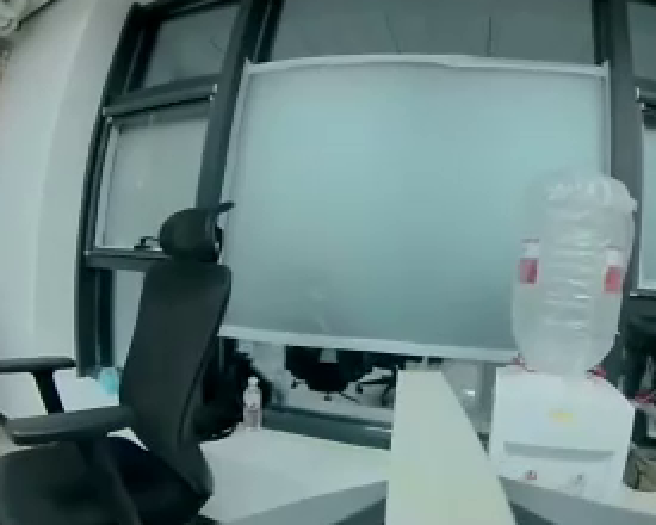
(1) In this picture, how far from the camera is point (163, 497) in m? Answer in JSON.
Solution: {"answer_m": 0.79}
(2) How much distance separates the camera from point (392, 211) in m? Answer in JSON.
Solution: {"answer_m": 1.42}
(3) Taking point (363, 337) as the reference, how far behind it is point (313, 46) in depth in m? Answer in JSON.
Solution: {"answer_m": 0.24}
(4) How far away from the viewer does point (380, 289) sit in m? Answer in JSON.
Solution: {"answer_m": 1.42}
(5) Could you estimate how far point (378, 96) is from the camera in m? Answer in JSON.
Solution: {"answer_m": 1.47}
(6) Distance between point (378, 96) and point (392, 211) please
Answer in m. Answer in JSON.
Solution: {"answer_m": 0.50}
(7) Along the viewing direction, how far away is point (459, 328) in m? Answer in JSON.
Solution: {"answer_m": 1.30}
